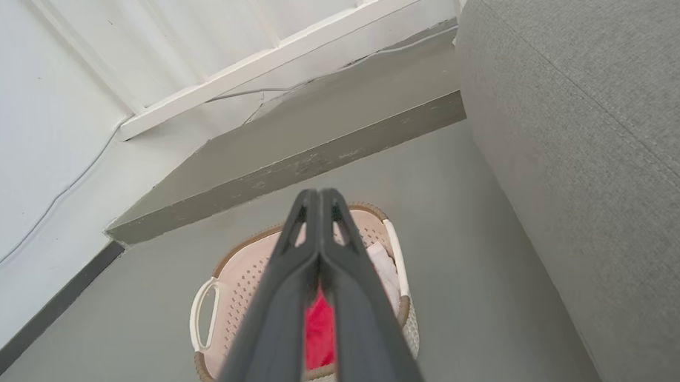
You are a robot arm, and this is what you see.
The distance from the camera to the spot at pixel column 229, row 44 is 83.1 cm.
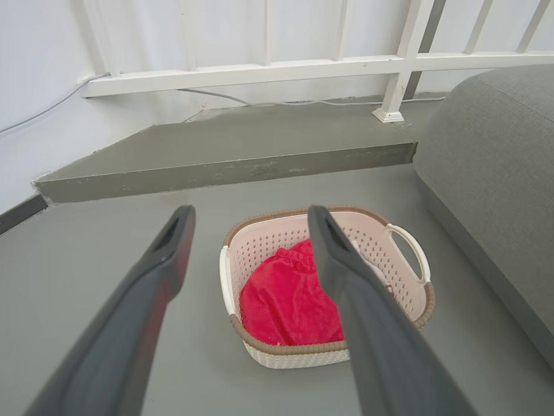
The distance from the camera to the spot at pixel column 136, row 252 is 59.2 cm.
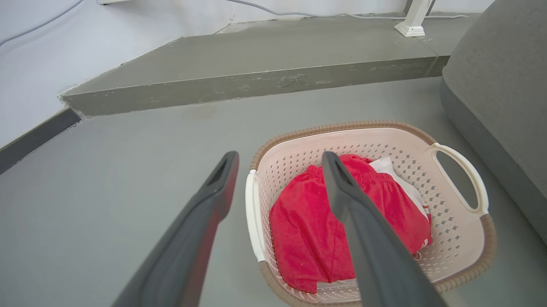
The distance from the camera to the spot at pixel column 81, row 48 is 48.2 cm.
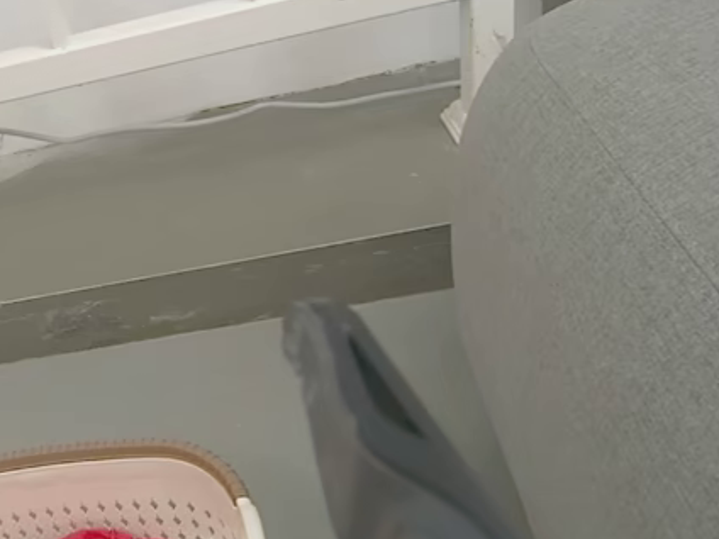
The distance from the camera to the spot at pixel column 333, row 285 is 79.4 cm.
